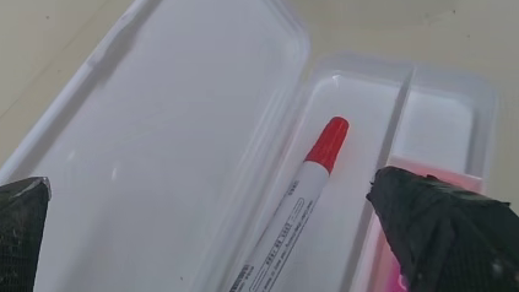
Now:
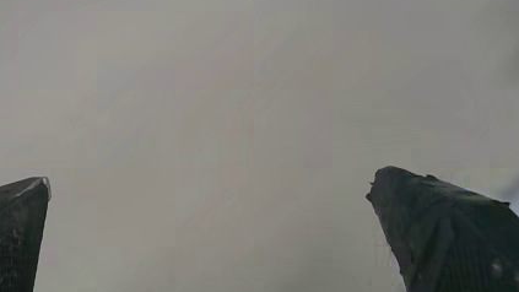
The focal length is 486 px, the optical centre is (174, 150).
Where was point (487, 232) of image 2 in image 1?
on the gripper
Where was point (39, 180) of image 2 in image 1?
on the gripper
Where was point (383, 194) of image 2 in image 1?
on the gripper
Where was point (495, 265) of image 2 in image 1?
on the gripper
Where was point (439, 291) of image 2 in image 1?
on the gripper
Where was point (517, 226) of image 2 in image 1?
on the gripper
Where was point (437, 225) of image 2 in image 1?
on the gripper
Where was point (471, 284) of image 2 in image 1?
on the gripper
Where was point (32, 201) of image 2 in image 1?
on the gripper
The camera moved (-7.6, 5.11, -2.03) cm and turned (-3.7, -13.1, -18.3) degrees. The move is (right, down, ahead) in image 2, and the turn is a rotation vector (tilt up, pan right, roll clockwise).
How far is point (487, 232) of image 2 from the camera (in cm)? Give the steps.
Match in image 1: it moves with the camera, so can't triangulate
Estimated depth ≈ 7.0 cm
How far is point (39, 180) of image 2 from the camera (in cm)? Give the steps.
Match in image 1: it moves with the camera, so can't triangulate
Estimated depth ≈ 9.9 cm
